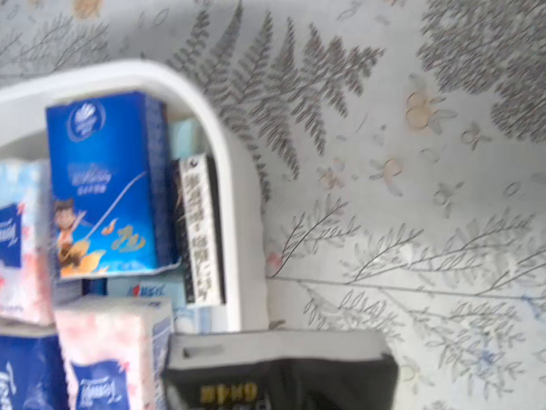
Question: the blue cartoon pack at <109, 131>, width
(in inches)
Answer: 2.1 inches

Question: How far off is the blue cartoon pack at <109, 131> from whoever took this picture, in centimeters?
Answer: 16.6 centimeters

